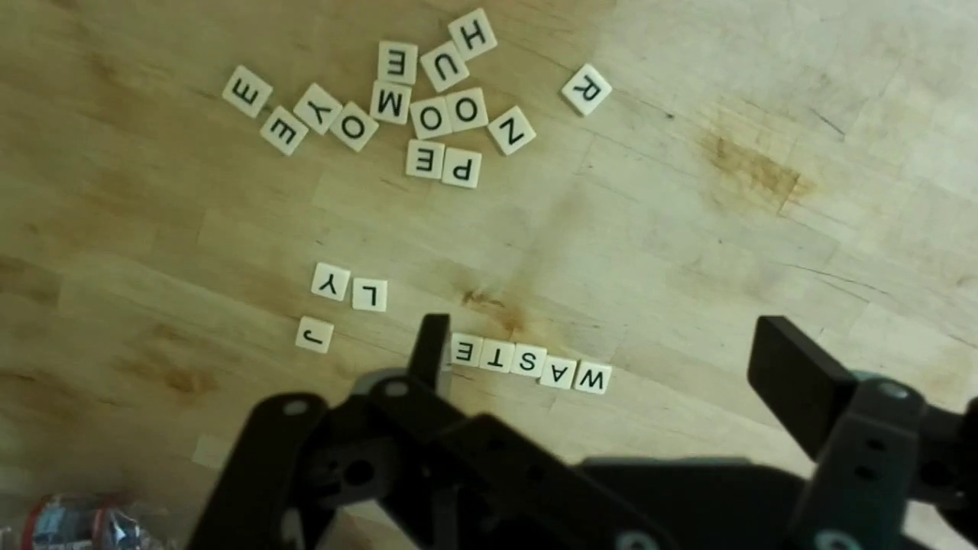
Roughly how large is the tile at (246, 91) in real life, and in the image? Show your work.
Actual size: about 1.9 cm
Edges: (236, 106), (257, 76)
Size in pixels = sqrt((257 - 236)^2 + (106 - 76)^2) = 37 px
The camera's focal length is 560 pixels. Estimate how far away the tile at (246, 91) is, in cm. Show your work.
Depth = focal length * actual size / size in pixels = 560 * 1.9 / 37 = 28.8 cm
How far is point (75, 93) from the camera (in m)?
0.285
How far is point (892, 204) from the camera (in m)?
0.302
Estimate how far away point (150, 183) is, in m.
0.299
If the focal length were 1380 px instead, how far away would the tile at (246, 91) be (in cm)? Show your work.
Depth = focal length * actual size / size in pixels = 1380 * 1.9 / 37 = 70.9 cm
